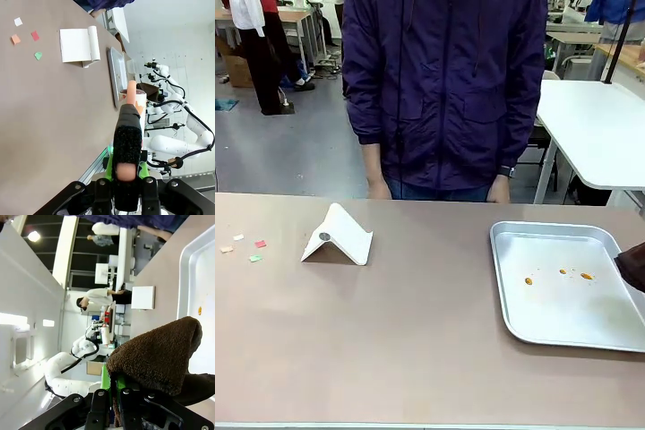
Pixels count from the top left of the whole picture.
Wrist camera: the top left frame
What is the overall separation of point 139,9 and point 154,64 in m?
1.70

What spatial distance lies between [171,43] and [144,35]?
699mm

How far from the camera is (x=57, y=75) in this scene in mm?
411

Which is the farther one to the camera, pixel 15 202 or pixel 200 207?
pixel 15 202

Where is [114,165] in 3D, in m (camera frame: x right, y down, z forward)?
(0.005, 0.040, 0.106)

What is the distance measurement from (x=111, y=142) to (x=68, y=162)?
366mm

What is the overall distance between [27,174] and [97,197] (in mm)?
249

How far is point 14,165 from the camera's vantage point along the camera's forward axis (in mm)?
247

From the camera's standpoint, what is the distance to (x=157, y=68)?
2182 mm

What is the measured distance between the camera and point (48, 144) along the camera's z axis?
0.35 metres

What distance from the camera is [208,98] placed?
343.7cm

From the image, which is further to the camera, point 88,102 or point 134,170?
point 88,102

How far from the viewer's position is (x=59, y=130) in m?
0.40

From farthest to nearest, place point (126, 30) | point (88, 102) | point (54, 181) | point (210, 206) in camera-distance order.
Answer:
point (126, 30) > point (88, 102) > point (54, 181) > point (210, 206)

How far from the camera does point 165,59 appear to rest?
3.70m

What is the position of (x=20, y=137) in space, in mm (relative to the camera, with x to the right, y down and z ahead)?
(-164, 56, 274)

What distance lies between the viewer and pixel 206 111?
11.410 feet

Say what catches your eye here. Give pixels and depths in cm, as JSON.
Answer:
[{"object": "lint roller", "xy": [129, 134], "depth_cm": 10.1}]
